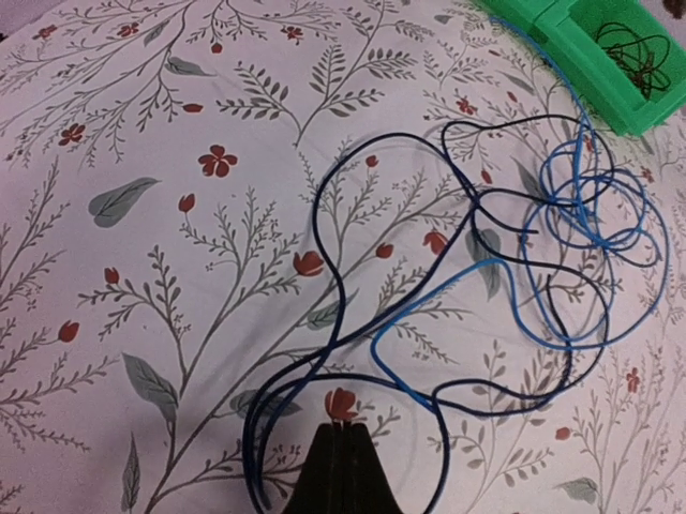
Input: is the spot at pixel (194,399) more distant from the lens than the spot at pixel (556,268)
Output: No
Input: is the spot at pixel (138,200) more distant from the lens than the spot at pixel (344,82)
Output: No
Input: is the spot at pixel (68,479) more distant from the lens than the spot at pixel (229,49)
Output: No
